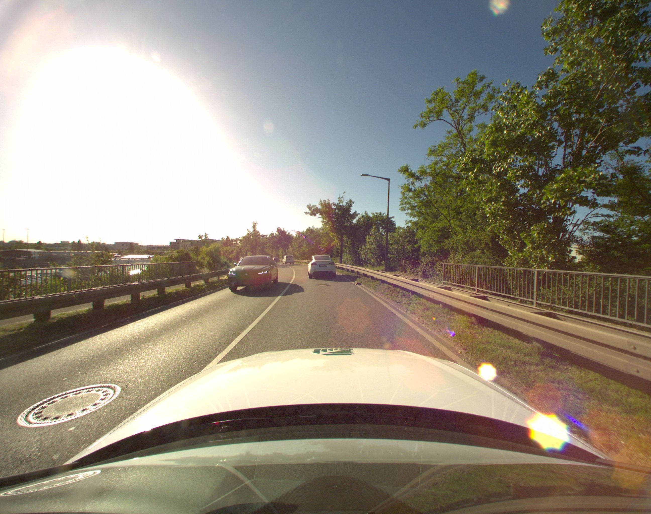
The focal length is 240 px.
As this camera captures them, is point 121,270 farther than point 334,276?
No

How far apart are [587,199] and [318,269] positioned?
1250 cm

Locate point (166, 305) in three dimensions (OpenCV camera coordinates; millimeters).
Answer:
(-5390, 1637, 8037)

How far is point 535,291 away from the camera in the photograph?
6469 mm

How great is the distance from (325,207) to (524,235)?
2240cm

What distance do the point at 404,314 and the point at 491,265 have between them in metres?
4.33

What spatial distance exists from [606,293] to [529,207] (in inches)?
118

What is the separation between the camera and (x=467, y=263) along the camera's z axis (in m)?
9.97

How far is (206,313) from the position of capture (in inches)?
267

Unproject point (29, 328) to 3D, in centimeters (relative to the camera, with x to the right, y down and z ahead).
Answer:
(-590, 142, 479)

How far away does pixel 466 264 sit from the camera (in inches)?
380

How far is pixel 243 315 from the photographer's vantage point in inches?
256

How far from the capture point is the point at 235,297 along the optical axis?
9.48 metres

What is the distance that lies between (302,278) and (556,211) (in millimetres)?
13491

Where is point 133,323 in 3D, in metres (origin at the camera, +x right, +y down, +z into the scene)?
(-4.75, 1.62, 5.88)

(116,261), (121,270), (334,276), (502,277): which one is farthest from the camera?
(116,261)

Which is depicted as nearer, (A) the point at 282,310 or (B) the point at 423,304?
(B) the point at 423,304

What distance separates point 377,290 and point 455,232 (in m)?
6.06

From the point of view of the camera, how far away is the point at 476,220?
12.0 meters

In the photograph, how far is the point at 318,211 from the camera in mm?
27458

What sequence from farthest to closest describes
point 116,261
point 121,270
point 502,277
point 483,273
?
point 116,261 → point 121,270 → point 483,273 → point 502,277

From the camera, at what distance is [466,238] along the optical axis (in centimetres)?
1180

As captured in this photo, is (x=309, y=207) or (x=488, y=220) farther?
(x=309, y=207)
